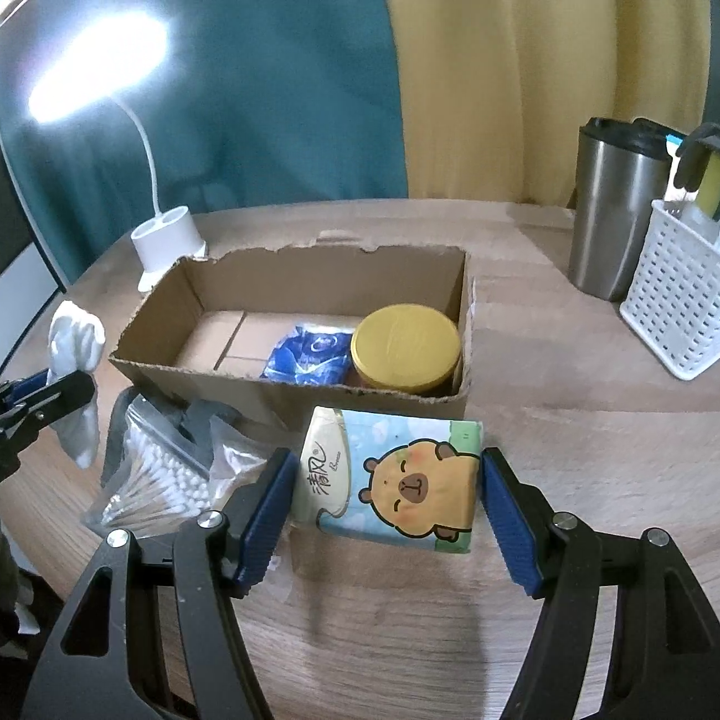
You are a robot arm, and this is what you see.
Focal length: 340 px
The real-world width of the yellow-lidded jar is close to six centimetres.
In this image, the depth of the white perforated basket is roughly nineteen centimetres.
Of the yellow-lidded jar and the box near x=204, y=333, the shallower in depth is the yellow-lidded jar.
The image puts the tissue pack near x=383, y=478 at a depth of eleven centimetres.
